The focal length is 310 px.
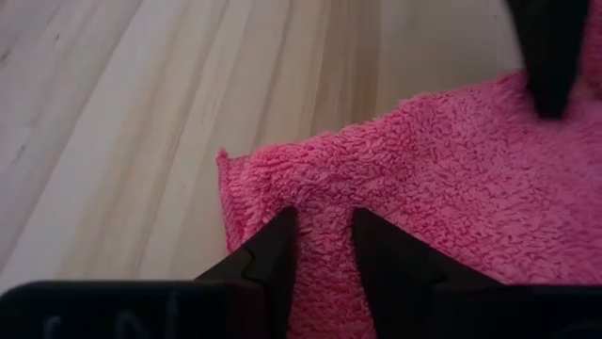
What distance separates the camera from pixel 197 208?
12.6 centimetres

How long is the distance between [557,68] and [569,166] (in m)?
0.03

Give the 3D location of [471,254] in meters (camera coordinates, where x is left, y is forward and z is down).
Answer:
(-0.053, 0.095, 0.026)

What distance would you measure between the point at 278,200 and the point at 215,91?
0.08 metres

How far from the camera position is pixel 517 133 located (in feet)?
0.35

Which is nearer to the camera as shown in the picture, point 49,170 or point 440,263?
point 440,263

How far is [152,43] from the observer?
16.8cm

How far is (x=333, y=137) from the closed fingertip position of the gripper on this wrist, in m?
0.03

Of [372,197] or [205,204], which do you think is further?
[205,204]

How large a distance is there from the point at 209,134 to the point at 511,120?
0.402 feet

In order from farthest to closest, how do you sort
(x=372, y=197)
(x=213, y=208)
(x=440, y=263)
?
(x=213, y=208), (x=372, y=197), (x=440, y=263)

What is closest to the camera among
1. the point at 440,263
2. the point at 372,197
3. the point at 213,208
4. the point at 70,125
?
the point at 440,263

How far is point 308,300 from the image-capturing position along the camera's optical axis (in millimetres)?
96

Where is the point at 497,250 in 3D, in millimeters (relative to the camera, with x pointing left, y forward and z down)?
(-61, 95, 24)

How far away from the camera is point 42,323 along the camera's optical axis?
35mm

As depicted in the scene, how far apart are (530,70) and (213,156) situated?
127mm

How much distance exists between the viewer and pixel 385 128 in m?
0.11

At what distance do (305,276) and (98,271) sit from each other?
8.3 centimetres

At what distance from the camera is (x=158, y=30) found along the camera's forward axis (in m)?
0.17

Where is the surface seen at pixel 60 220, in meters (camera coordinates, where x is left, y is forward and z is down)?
(0.103, 0.127, 0.020)

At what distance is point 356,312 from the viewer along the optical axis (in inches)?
3.74

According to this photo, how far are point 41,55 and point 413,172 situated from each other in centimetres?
20.7

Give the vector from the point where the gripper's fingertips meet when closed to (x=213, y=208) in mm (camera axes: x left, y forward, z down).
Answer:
(47, 16, -4)

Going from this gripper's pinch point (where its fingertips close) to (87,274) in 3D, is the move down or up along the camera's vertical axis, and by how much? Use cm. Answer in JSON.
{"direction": "down", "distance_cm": 2.1}

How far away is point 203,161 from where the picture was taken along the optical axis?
5.32 inches

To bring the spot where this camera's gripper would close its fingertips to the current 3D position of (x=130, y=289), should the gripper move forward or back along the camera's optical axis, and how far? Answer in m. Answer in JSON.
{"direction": "back", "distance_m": 0.075}

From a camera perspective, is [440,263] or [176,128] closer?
[440,263]
